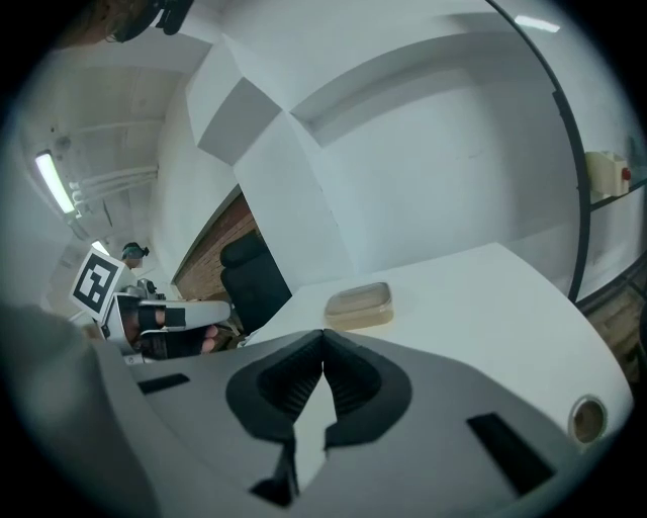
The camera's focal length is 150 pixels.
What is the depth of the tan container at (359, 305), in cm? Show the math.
True size ≈ 15.4 cm
Edges: (323, 314), (392, 300)
Apparent size = √((392 - 323)² + (314 - 300)²) = 70 px
Depth = focal length × true size / apparent size = 150 × 15.4 / 70 = 33.0 cm
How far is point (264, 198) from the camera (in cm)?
63.1
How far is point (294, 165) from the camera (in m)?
0.512
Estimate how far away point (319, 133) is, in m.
0.580
